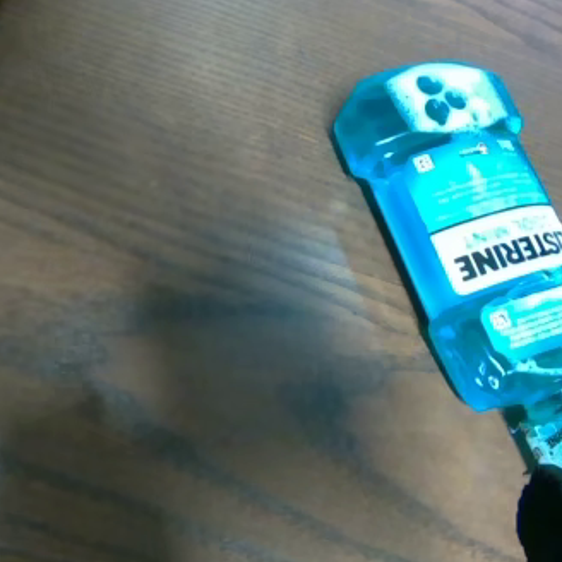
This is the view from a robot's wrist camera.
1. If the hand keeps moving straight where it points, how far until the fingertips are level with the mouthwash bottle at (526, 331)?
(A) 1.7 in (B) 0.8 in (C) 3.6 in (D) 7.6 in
(C)
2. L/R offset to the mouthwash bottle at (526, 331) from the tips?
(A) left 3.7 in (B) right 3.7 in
(B)
